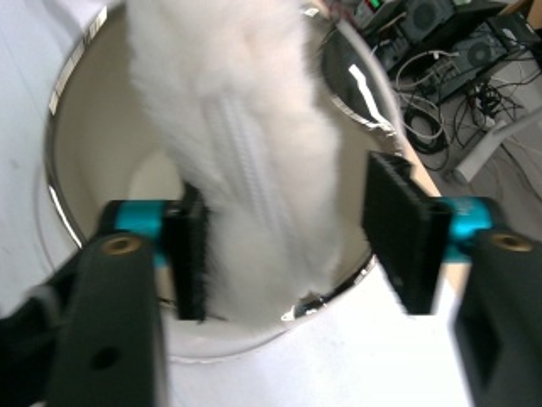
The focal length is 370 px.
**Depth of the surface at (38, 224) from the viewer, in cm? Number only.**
16.5

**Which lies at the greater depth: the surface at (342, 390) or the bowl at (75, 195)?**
surface at (342, 390)

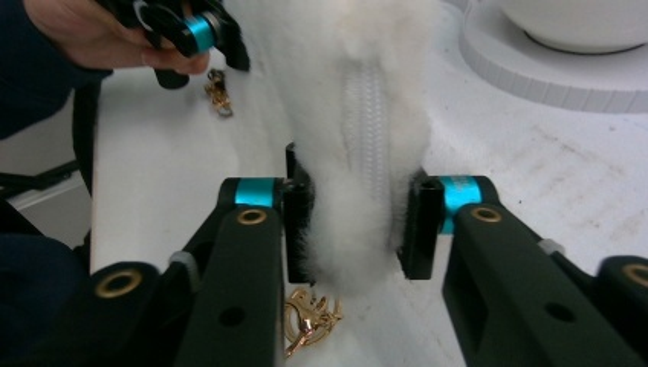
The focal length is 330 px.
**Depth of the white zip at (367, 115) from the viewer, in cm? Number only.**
8.6

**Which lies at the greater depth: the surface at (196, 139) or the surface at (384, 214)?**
surface at (196, 139)

